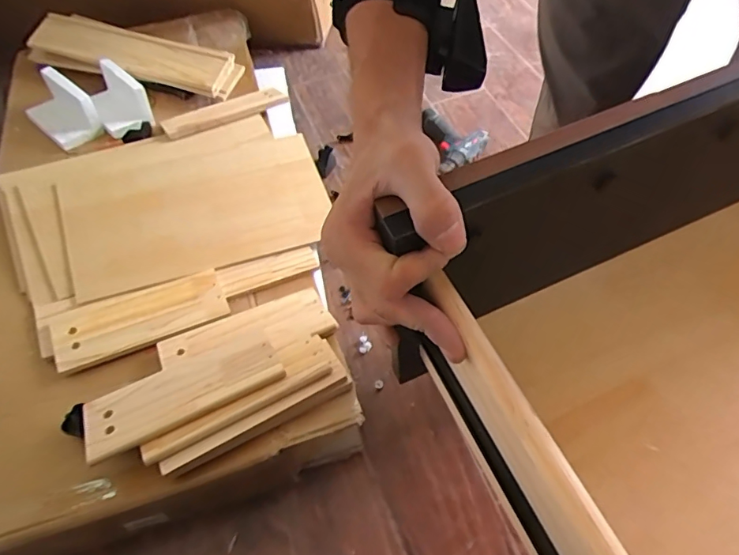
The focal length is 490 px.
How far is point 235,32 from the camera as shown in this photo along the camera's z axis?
1.318 meters

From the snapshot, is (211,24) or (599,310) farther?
(211,24)

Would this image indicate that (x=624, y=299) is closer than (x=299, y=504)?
Yes

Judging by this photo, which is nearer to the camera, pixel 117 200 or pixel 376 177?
pixel 376 177

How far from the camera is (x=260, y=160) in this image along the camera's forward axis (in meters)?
1.104

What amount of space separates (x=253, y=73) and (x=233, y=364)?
2.745 feet

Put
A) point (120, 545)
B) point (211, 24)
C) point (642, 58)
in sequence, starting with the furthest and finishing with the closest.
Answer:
point (211, 24) > point (120, 545) > point (642, 58)

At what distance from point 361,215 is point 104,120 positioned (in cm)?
106.8

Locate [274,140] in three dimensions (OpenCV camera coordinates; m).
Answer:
(-0.220, -0.317, 1.144)

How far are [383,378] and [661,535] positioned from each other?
628 millimetres

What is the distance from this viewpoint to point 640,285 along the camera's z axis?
0.392 meters

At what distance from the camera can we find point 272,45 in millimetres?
1370

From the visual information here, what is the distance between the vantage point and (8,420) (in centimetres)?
77.1

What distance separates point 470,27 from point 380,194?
172 millimetres

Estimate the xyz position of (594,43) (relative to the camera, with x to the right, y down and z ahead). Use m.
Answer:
(0.227, -0.235, 0.497)

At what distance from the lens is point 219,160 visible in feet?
3.518

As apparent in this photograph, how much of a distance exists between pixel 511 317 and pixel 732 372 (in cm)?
15.5

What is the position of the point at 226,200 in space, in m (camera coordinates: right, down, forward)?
(-0.302, -0.162, 1.041)

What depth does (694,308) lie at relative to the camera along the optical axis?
0.377m

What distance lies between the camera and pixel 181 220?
3.265ft

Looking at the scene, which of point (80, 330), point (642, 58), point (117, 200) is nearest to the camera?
point (642, 58)

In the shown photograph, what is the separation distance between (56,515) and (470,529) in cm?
60.3

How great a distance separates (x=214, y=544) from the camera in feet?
2.533
